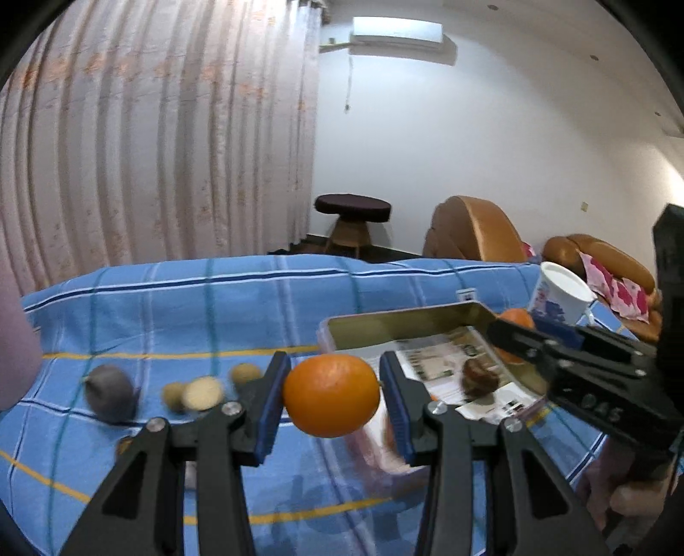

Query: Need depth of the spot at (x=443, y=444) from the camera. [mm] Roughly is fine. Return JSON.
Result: {"answer_mm": 60}
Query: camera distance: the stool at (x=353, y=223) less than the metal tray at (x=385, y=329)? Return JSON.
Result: {"answer": false}
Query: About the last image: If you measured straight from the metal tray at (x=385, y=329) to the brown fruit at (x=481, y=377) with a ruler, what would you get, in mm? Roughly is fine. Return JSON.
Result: {"answer_mm": 109}
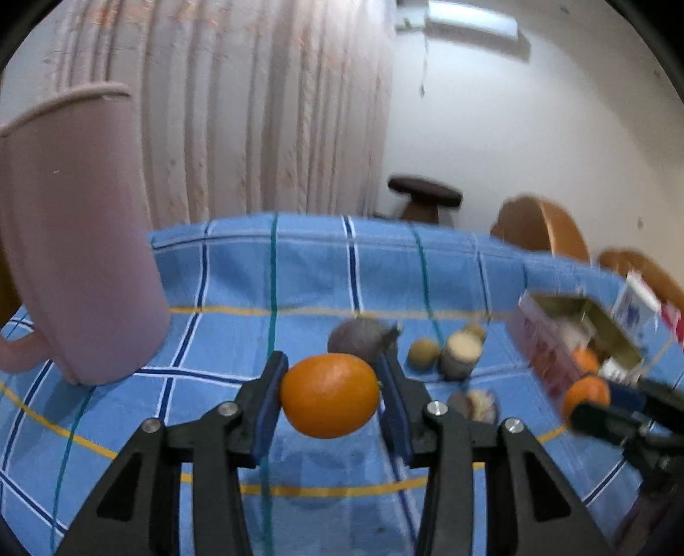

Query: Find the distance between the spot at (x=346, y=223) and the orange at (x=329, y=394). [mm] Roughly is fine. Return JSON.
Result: {"answer_mm": 230}
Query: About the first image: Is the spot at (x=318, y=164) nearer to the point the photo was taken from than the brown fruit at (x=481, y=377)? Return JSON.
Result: {"answer": false}
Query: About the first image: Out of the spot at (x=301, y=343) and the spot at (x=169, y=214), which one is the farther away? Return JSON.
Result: {"answer": "spot at (x=169, y=214)"}
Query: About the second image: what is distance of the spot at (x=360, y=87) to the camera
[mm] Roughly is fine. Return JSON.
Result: {"answer_mm": 1575}
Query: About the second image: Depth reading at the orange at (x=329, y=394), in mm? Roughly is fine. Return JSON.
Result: {"answer_mm": 89}
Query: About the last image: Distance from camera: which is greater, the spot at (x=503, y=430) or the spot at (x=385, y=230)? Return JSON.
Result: {"answer": "spot at (x=385, y=230)"}
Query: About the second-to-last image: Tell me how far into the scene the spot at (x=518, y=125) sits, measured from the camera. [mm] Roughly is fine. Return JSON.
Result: {"answer_mm": 1623}
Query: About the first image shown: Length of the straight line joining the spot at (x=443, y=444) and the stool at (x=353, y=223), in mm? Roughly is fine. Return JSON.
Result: {"answer_mm": 2012}
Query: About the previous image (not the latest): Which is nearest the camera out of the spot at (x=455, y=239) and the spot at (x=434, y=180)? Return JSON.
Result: {"answer": "spot at (x=455, y=239)"}
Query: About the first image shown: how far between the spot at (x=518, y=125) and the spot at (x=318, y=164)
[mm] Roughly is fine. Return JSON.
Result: {"answer_mm": 2032}
